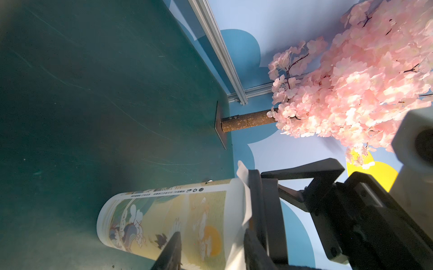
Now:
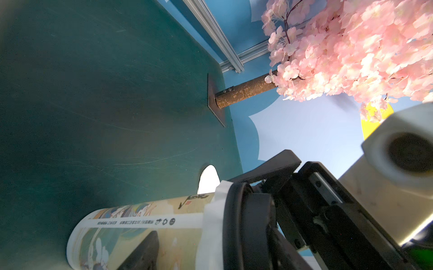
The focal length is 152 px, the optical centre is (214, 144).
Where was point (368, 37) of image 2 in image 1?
[351, 95]
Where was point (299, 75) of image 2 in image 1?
[296, 115]
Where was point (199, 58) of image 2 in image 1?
[212, 86]
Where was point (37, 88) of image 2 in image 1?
[105, 87]
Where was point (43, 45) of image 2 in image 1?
[115, 58]
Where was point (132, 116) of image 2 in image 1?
[159, 122]
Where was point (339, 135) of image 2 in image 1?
hidden
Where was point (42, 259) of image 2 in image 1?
[78, 224]
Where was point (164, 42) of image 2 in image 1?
[190, 70]
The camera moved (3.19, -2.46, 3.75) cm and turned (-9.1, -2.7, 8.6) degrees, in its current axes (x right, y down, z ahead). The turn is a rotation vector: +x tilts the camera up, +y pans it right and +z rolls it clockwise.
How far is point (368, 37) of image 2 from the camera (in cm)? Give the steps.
In image 1: (351, 95)
Lens distortion: small, but non-square pixels can throw off triangulation
Depth by eye ≈ 28.3 cm
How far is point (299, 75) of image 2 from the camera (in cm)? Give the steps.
In image 1: (296, 115)
Lens distortion: small, but non-square pixels can throw off triangulation
Depth by eye ≈ 41.0 cm
